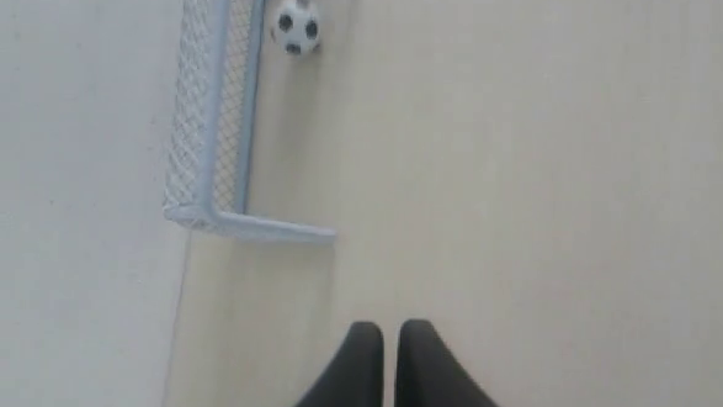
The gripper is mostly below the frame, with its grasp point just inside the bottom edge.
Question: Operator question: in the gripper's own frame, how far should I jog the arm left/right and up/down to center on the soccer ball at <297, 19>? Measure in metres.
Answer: 0.071 m to the left and 0.062 m up

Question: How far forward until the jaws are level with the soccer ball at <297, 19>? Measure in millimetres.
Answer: ~375 mm

